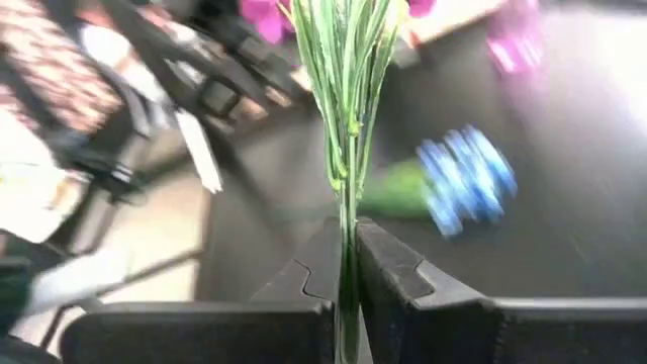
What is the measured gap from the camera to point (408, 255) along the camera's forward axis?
7.7 centimetres

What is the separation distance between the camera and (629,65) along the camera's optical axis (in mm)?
419

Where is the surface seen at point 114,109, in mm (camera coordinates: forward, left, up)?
(3178, 2021, 670)

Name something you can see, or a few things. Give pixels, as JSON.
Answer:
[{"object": "stems", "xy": [347, 152]}]

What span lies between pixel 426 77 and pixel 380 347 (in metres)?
0.597

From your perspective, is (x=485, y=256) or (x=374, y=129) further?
(x=374, y=129)

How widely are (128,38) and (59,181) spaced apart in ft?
7.816

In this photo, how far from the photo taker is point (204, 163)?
2.046 feet

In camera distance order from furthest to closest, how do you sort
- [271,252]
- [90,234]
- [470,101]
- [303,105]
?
1. [90,234]
2. [303,105]
3. [470,101]
4. [271,252]

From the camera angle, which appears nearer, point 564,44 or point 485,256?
point 485,256

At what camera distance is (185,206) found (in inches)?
23.55

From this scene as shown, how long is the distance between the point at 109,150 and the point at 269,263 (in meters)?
3.219

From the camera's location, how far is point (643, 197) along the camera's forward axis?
0.297m

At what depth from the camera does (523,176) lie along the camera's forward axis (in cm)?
36.3

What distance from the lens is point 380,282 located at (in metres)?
0.073

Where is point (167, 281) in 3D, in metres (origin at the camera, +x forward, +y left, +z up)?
(0.471, 0.223, -0.149)

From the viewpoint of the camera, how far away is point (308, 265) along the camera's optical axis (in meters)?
0.071

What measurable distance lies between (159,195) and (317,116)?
0.365 metres
